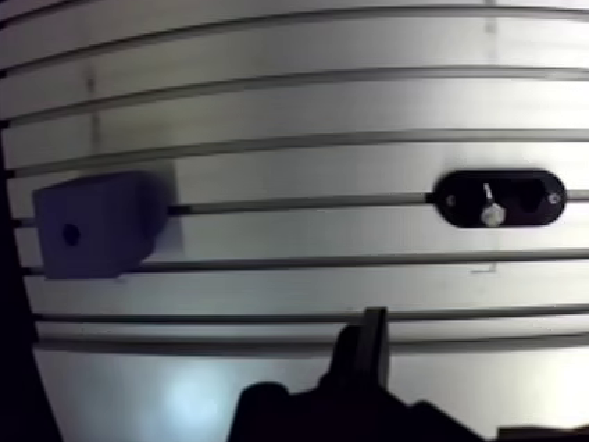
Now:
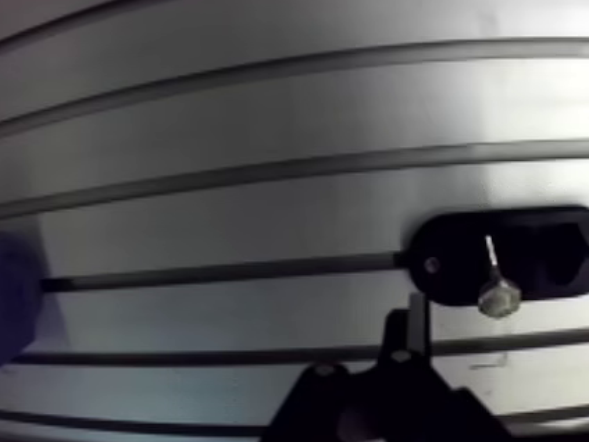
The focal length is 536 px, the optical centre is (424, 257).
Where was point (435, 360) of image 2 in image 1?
[448, 267]
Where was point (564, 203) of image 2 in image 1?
[533, 168]
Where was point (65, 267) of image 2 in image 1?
[190, 197]
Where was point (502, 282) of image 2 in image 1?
[494, 204]
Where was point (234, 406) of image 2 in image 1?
[306, 299]
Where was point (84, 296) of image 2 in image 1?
[202, 218]
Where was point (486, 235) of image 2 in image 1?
[485, 183]
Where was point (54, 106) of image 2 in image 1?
[195, 84]
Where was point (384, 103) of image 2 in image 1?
[425, 101]
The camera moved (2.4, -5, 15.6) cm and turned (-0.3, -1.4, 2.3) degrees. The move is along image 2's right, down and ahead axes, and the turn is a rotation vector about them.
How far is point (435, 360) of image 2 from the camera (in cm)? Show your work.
Match in image 1: (448, 267)
Lens distortion: small
Corrected for the turn = (448, 267) rotated by (0.3, 1.4, -2.3) degrees = (461, 263)
Parallax in y = 263 - 360 = -97 px
Pixels from centre = 263 - 257 = 6 px
Depth = (focal length · move down - pixels from centre · move ahead) / parallax = (536 · (-5) - 6 · 15.6) / (-97) = (-2680 - 93.6) / (-97) = -2773.6 / (-97) = 28.6 cm
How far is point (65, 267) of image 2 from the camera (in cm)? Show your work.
Match in image 1: (190, 197)
Lens distortion: too large to triangulate
Depth by eye ≈ 26.5 cm
